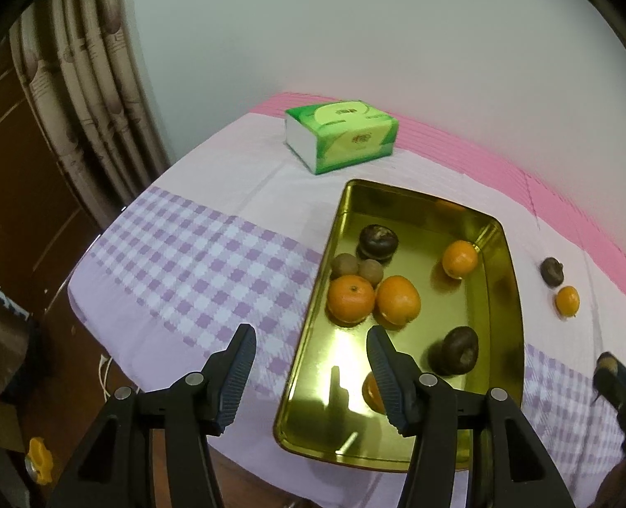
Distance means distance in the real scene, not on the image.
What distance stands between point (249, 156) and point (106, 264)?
0.25 metres

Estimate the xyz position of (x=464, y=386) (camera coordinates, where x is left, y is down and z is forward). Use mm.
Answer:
(-132, 113, 170)

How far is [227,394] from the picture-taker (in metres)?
0.07

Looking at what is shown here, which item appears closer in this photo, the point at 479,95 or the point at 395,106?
the point at 479,95

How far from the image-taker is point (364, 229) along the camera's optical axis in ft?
0.80

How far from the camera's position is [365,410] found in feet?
0.54

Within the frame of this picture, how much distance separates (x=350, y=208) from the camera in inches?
10.49

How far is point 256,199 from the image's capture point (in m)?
0.29

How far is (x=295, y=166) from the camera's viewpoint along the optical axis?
0.33 meters

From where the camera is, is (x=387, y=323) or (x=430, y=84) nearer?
(x=387, y=323)

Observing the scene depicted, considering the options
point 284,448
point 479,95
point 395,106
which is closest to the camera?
point 284,448

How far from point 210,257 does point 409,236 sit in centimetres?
20.9

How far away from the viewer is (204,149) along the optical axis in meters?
0.37

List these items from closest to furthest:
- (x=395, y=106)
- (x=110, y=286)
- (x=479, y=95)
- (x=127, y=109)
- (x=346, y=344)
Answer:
(x=346, y=344) → (x=110, y=286) → (x=479, y=95) → (x=395, y=106) → (x=127, y=109)

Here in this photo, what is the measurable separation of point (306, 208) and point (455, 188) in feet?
0.73

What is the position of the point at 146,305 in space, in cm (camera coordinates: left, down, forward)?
(16.6, 5.0, 21.1)

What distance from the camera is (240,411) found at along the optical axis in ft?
0.54

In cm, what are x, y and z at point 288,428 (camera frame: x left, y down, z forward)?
(1.8, 12.9, 15.6)

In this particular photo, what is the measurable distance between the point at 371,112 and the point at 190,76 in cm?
63.7

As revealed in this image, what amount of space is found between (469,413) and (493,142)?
0.53 m

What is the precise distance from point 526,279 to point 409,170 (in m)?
0.22

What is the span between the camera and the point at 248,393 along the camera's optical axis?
0.17 m

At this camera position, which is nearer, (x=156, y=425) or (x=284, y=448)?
(x=156, y=425)
